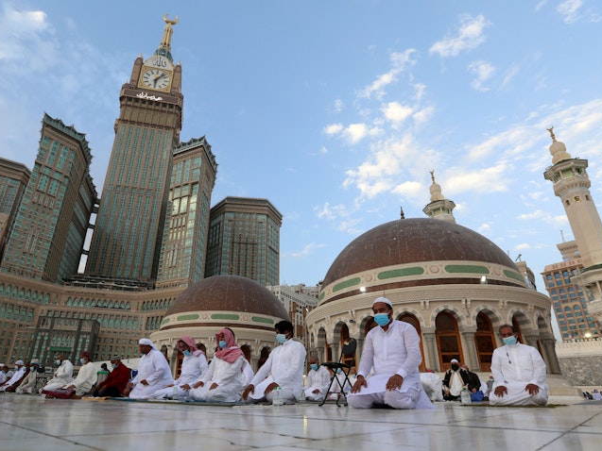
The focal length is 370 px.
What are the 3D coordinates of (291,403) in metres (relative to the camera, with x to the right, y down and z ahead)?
(-0.22, 4.01, 8.24)

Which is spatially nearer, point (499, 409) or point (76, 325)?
point (499, 409)

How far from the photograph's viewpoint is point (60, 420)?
3.24 m

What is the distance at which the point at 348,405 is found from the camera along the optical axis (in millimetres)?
7036

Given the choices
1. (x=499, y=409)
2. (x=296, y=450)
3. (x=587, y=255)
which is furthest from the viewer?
(x=587, y=255)

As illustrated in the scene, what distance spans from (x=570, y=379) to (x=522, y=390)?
29.6m

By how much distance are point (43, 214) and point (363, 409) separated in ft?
283

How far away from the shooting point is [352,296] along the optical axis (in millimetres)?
20645

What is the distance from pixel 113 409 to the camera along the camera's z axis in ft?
16.4

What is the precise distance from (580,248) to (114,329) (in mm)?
70281

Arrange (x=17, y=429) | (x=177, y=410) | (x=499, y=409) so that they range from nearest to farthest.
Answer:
(x=17, y=429) → (x=177, y=410) → (x=499, y=409)

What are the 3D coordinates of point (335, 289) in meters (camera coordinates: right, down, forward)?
(2.07, 3.84, 22.05)

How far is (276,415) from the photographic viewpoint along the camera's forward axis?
4.50 m

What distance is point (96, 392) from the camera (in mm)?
9715

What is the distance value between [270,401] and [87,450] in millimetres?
6852

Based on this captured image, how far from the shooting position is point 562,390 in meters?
15.4

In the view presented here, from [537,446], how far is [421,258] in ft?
61.4

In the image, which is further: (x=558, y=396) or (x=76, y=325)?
(x=76, y=325)

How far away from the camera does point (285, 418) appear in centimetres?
410

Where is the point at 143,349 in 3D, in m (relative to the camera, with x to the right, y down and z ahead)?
(-4.23, 3.33, 9.64)

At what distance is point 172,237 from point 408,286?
67.3 metres

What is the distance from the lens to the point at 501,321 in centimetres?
1843
